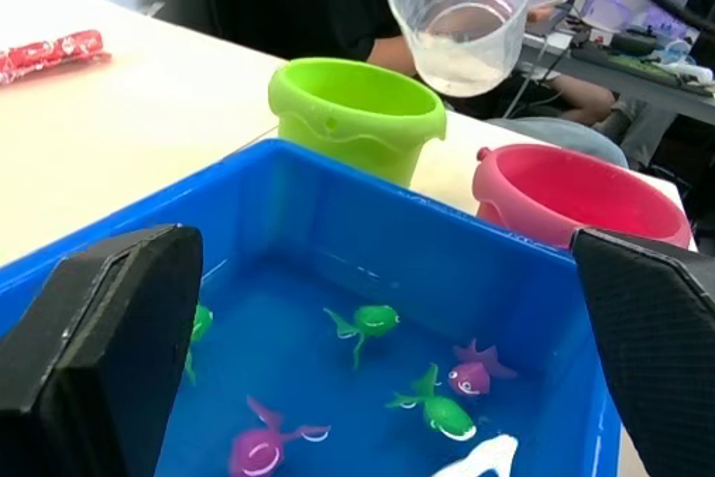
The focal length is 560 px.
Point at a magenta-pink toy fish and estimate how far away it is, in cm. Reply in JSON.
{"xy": [468, 378], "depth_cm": 25.8}
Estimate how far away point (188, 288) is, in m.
0.091
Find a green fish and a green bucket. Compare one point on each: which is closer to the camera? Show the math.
Green fish: at (444, 414), depth ≈ 23.7 cm
Green bucket: at (363, 115), depth ≈ 31.3 cm
Comparison: 23.7 < 31.3
Closer to the camera: green fish
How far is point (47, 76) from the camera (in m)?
0.512
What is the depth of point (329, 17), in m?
0.869
